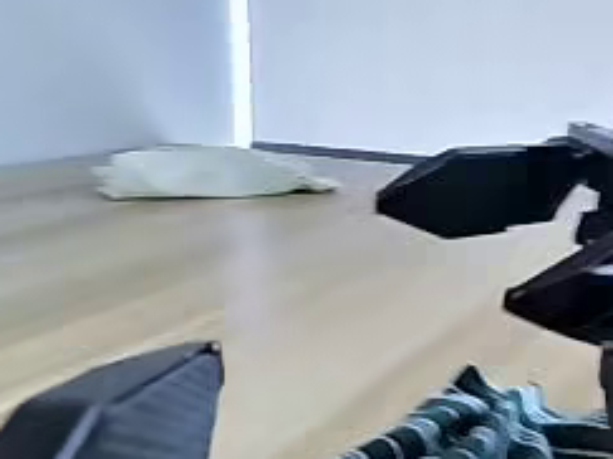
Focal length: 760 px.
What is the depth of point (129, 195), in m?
0.721
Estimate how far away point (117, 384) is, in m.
0.078
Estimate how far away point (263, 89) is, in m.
1.047
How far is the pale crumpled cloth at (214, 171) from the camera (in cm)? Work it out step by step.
True size: about 20.8 cm
Edges: (94, 175), (308, 169)
Apparent size = sqrt((308 - 94)^2 + (175 - 169)^2) = 214 px
Distance from the camera = focal length * true size / apparent size = 760 * 20.8 / 214 = 73.9 cm
